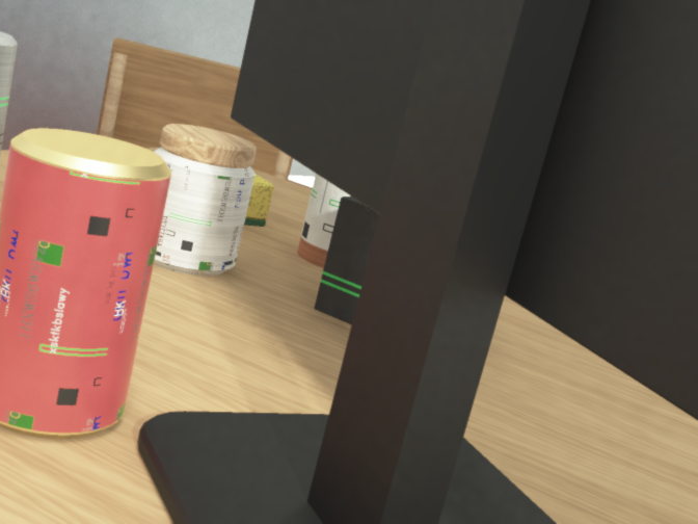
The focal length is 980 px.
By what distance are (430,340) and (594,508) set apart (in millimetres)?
200

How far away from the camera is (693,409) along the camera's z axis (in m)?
0.262

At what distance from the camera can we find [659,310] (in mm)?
277

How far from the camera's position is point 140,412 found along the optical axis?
1.535 ft

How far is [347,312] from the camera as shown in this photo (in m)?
0.670

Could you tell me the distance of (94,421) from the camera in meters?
0.428

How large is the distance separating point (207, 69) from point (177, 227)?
4.891ft

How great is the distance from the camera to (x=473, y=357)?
1.122 feet

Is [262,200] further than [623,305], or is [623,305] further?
[262,200]

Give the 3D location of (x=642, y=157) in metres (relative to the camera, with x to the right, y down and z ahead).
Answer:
(0.087, -0.031, 0.288)

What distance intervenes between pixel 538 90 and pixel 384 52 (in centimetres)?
13.3

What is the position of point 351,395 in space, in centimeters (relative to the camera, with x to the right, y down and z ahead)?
(0.1, 5.1, 37.7)

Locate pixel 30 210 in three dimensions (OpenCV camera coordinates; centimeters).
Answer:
(-12.7, -2.0, 39.6)

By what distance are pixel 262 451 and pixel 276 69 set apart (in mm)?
219

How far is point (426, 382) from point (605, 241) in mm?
80

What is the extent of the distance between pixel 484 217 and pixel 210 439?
7.05 inches

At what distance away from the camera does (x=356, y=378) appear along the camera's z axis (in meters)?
0.375

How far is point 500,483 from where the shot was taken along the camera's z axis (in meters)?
0.460

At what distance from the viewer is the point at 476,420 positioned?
556 millimetres
